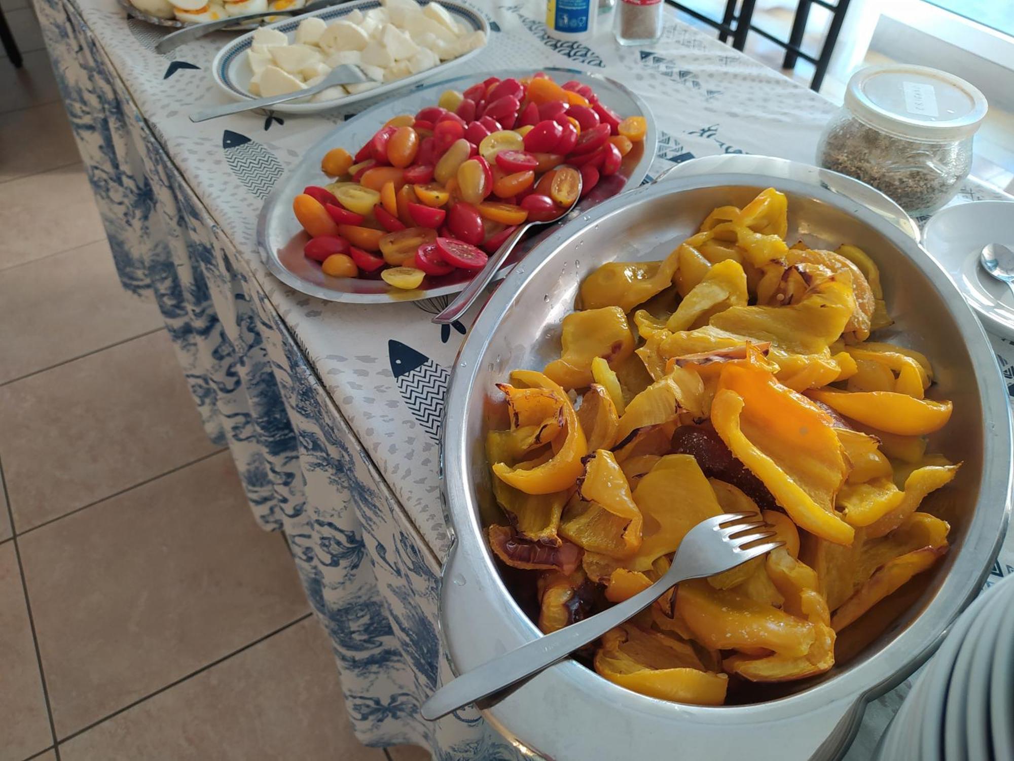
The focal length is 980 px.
Could you estimate how far the jar lid at 915,101 is from the camera?
(1) 36 cm
(2) 75 cm
(3) 25 cm
(4) 52 cm
(2)

Compute the real length of the serving fork at 553,646.
(1) 21 cm
(2) 32 cm
(1)

Quick question, how long is the jar lid at 915,101?
(1) 11 cm
(2) 19 cm
(1)

